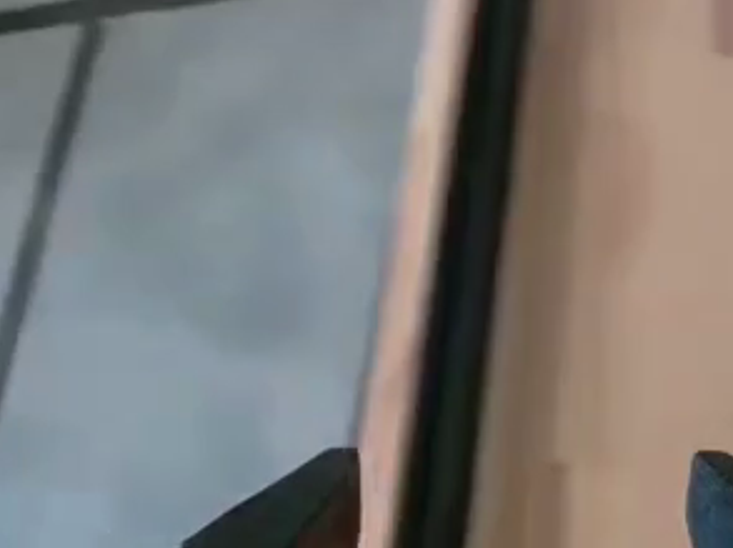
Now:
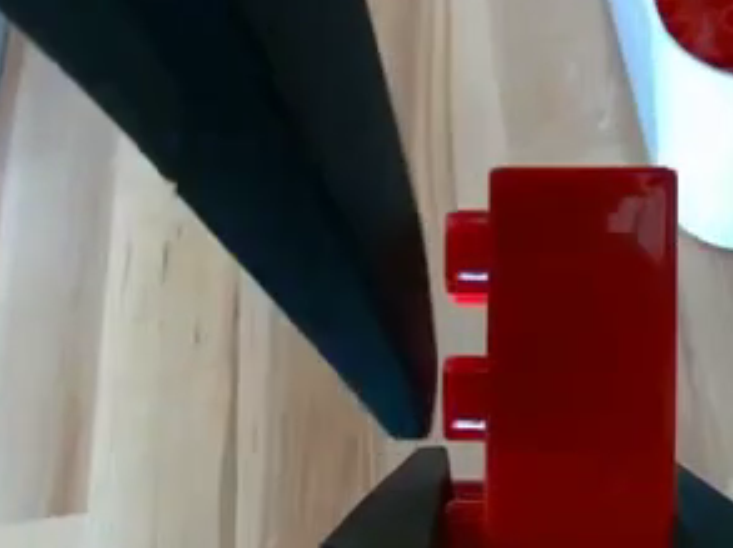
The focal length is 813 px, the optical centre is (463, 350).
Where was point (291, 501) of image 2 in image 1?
out of view
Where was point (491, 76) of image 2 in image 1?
out of view
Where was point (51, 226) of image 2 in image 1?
out of view
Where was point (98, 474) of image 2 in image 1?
out of view
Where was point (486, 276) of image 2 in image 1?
moved
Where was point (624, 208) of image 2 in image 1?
moved
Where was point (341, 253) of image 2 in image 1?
moved
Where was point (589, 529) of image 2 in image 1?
moved
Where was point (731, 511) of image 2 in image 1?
on the gripper
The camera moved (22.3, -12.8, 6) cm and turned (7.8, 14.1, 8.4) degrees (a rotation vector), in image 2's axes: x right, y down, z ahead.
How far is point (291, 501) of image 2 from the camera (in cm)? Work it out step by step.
Same point in image 1: out of view, so can't triangulate
Depth ≈ 21.7 cm
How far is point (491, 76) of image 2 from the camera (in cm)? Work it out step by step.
Same point in image 1: out of view, so can't triangulate
Depth ≈ 25.7 cm
